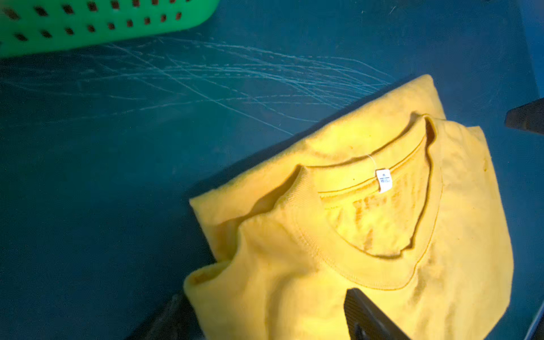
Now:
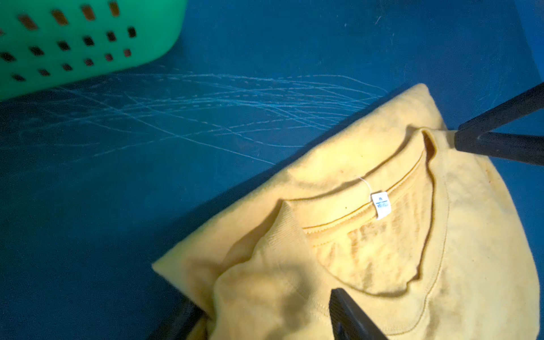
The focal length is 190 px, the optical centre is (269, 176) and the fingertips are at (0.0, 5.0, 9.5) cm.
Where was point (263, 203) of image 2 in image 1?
[284, 166]
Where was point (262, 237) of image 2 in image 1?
[282, 195]
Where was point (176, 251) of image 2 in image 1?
[211, 196]
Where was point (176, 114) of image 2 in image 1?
[210, 80]
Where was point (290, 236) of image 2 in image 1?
[306, 196]
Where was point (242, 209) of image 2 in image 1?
[266, 169]
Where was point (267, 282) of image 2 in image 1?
[284, 233]
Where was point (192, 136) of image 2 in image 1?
[224, 101]
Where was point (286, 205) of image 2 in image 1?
[304, 169]
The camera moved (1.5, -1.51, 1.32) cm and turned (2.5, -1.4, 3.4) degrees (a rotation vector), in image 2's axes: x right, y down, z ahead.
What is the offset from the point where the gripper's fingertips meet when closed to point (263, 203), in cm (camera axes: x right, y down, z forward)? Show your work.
Same point in image 1: (284, 166)
Lens distortion: small, but non-square pixels can throw off triangulation
Estimated depth ≈ 10.3 cm
Right of the camera ≈ -0.3 cm
Down from the camera ≈ 1.3 cm
From the fingertips = (right, down, depth) - fingertips = (-0.3, 1.3, 10.3) - (0.0, 5.0, 9.5) = (-0.3, -3.7, 0.8) cm
If I closed now, would that point be between the fingertips? no
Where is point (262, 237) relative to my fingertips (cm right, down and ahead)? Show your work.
Same point in image 1: (282, 195)
Lens distortion: small, but non-square pixels can throw off triangulation
Estimated depth ≈ 9.9 cm
Right of the camera ≈ -0.4 cm
Down from the camera ≈ 2.9 cm
From the fingertips = (right, down, depth) - fingertips = (-0.4, 2.9, 9.9) - (0.0, 5.0, 9.5) = (-0.4, -2.1, 0.4) cm
If I closed now, would that point be between the fingertips? maybe
